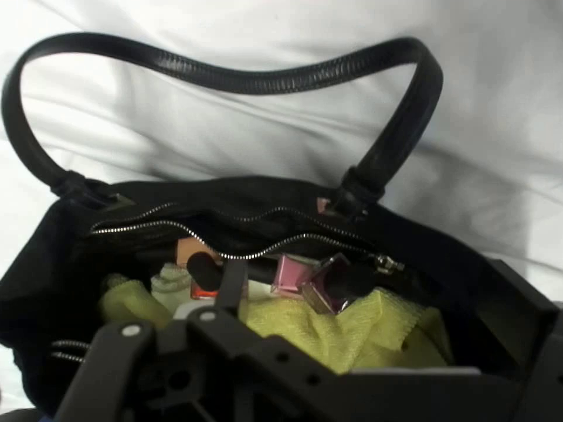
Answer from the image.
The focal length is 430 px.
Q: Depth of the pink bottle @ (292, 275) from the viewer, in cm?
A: 29.0 cm
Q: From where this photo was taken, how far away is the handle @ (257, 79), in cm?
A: 27.5 cm
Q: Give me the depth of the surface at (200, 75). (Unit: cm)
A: 28.5 cm
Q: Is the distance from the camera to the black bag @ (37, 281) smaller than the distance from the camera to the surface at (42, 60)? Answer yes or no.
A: yes
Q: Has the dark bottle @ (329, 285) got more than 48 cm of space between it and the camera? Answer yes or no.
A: no
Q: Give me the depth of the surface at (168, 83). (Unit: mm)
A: 297 mm
